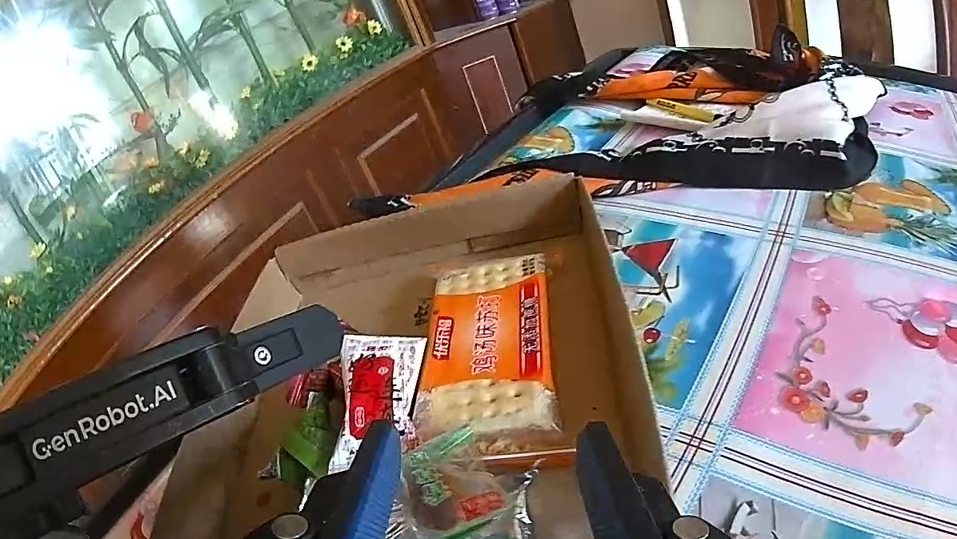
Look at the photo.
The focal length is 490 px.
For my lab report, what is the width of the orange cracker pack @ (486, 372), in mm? 54 millimetres
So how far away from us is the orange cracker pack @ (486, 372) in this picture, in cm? 19 centimetres
